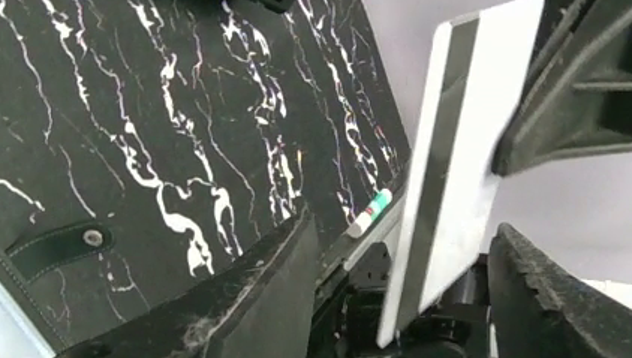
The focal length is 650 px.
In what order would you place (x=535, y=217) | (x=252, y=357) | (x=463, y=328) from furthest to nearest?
(x=535, y=217) > (x=463, y=328) > (x=252, y=357)

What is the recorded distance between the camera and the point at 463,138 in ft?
0.52

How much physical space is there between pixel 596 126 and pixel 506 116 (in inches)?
2.35

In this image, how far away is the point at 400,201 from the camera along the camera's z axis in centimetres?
73.8

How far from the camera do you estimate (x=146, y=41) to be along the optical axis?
447mm

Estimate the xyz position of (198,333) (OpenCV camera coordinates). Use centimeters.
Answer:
(-1.5, 2.0, 8.6)

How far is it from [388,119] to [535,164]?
559 mm

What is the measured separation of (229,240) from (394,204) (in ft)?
0.93

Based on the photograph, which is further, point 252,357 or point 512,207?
point 512,207

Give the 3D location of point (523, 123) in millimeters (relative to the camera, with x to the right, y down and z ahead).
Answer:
(57, -15, 173)

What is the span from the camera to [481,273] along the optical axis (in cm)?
51.3

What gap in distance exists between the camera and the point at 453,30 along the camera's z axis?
0.13 metres

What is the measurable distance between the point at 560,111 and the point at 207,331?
13.6 cm

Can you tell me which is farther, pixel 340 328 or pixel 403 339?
pixel 340 328

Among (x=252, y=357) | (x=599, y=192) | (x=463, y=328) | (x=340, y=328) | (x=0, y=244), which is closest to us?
(x=252, y=357)

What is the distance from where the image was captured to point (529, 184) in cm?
76.8

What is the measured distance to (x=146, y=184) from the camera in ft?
1.41

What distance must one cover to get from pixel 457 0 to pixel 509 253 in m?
0.65

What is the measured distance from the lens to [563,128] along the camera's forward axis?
192mm

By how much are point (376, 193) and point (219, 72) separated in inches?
9.82

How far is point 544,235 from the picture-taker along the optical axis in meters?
0.79

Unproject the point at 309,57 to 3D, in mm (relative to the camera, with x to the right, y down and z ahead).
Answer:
(-4, -115, 615)
